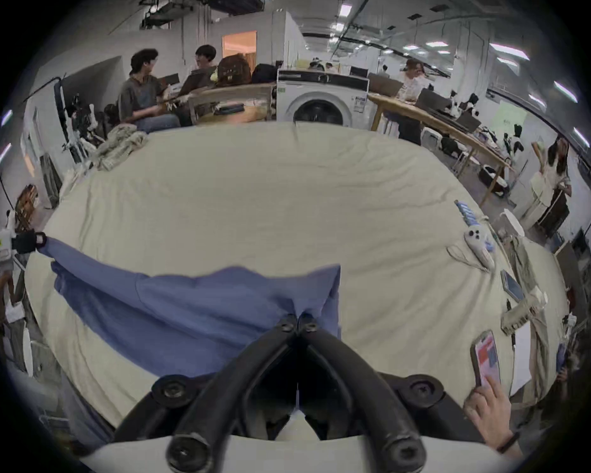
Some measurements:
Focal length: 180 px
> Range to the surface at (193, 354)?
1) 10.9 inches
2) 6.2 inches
2
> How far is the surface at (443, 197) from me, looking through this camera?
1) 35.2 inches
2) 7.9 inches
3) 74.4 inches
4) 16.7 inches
4
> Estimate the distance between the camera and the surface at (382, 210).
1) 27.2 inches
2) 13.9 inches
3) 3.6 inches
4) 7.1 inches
2
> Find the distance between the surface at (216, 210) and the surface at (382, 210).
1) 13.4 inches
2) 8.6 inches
1
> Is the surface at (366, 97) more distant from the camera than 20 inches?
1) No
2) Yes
2
